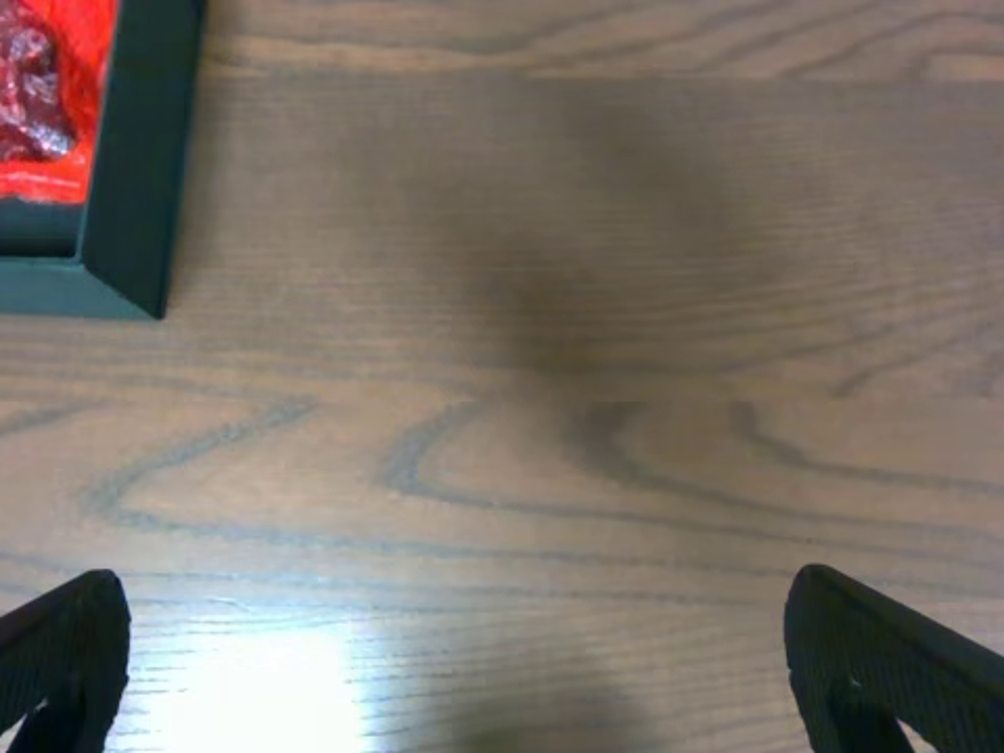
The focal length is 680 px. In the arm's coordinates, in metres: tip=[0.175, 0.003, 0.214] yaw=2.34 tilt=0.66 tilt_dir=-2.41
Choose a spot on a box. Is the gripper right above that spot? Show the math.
Box: pixel (120, 237)
Going straight down, the gripper lands at: (432, 560)
Error right in the image ≈ -0.135 m
Error up in the image ≈ 0.134 m
Image right, in the arm's axes = (cos(yaw), sin(yaw)) = (cos(2.34), sin(2.34)) = (-0.696, 0.718)
Image up, in the arm's axes = (-sin(yaw), cos(yaw)) = (-0.718, -0.696)
Move = error right × image right + error up × image up = -0.135 × (-0.696, 0.718) + 0.134 × (-0.718, -0.696) = (-0.002, -0.190) m
New position = tip + move = (0.175, 0.003) + (-0.002, -0.190) = (0.173, -0.187) m
Length of the move = √((-0.002)² + (-0.190)²) = 0.190 m
Lined up (within 0.02 m)? 0.190 ≥ 0.02, so no
